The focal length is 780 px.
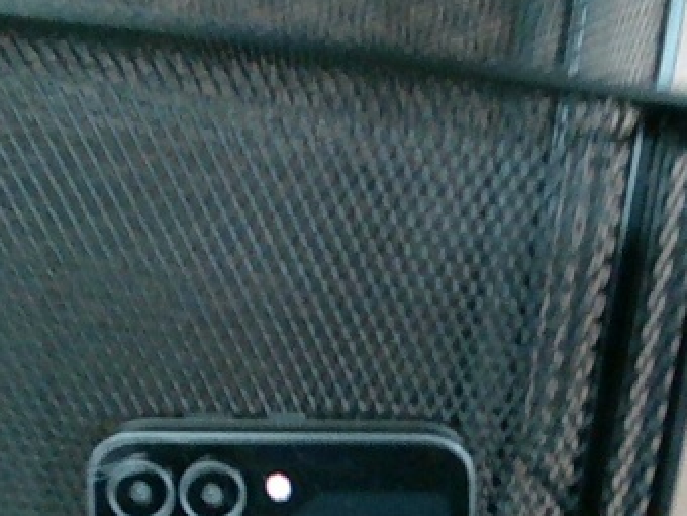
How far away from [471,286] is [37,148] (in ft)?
0.508

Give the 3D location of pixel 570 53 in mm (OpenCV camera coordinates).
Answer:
(65, -58, 228)

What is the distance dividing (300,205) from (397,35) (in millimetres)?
66

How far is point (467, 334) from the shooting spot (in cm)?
27.8

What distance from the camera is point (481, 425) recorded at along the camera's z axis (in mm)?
283

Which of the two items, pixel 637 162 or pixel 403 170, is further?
pixel 403 170

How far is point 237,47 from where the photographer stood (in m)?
0.130

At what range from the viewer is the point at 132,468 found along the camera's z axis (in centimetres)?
13.8

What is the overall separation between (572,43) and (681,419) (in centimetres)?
12.4

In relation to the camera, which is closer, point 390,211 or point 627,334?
point 627,334

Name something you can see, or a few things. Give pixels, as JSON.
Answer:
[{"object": "mesh tray", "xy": [298, 185]}]

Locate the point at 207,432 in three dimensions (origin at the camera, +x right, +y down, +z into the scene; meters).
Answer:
(-0.025, 0.031, 0.139)

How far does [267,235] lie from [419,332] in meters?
0.063

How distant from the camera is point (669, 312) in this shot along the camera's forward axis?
145mm

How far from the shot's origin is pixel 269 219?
0.887 ft

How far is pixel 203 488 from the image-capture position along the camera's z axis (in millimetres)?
138

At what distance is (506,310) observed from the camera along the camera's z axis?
278mm

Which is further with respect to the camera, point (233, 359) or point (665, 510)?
point (233, 359)
